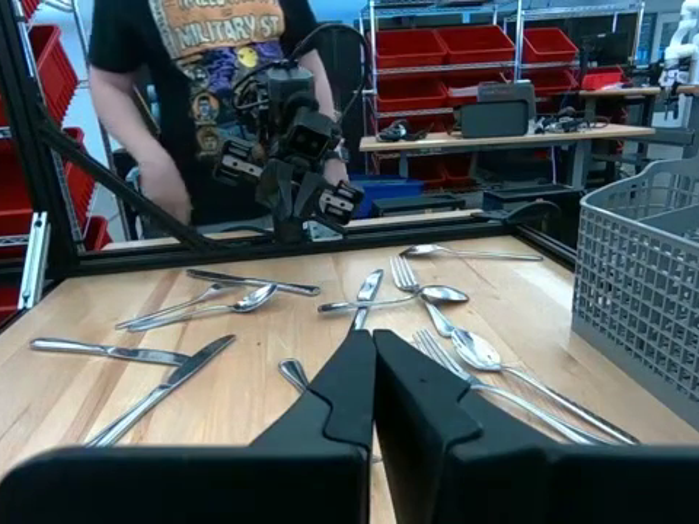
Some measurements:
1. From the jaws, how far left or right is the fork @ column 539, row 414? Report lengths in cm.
14.7 to the right
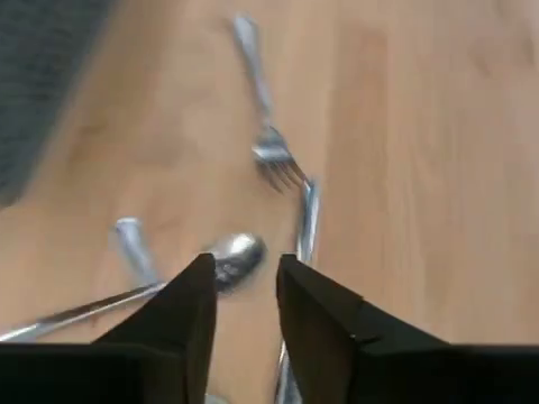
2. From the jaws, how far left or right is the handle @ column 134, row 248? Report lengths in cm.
6.6 to the left
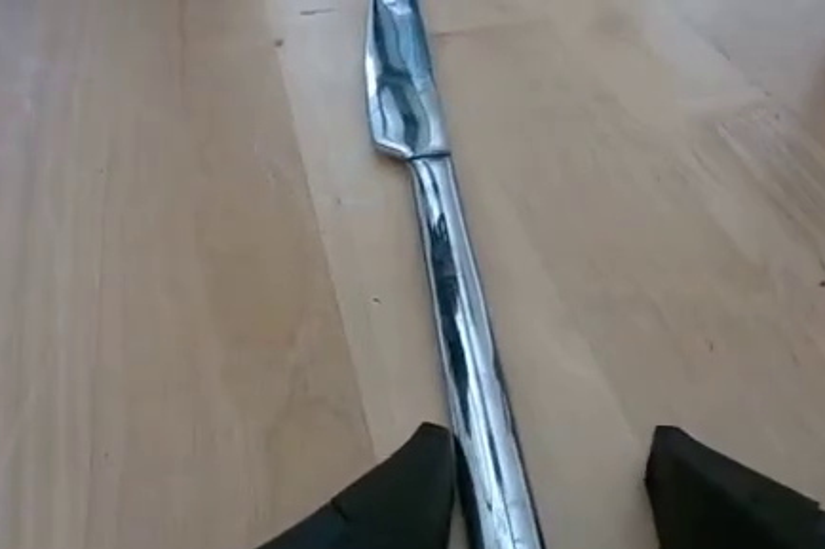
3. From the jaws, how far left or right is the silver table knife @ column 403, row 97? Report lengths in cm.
3.4 to the left
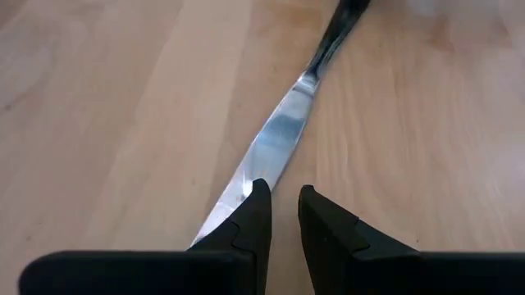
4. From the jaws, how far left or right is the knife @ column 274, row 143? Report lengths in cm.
0.5 to the left
